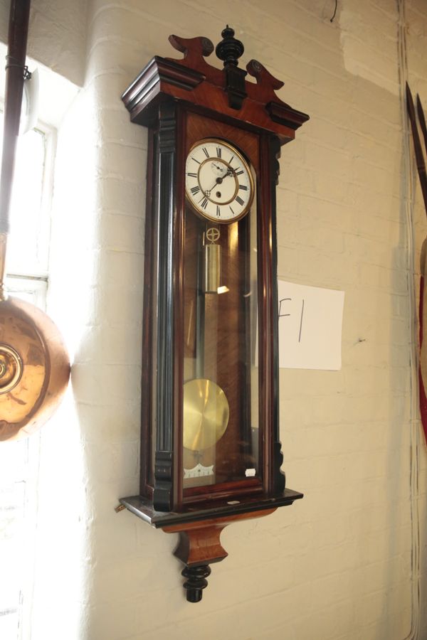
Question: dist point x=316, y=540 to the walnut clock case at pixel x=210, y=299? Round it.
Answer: about 0.7 m

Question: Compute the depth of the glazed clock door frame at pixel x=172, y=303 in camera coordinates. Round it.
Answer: about 1.2 m

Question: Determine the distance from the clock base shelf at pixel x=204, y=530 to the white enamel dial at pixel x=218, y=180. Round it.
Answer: about 0.7 m

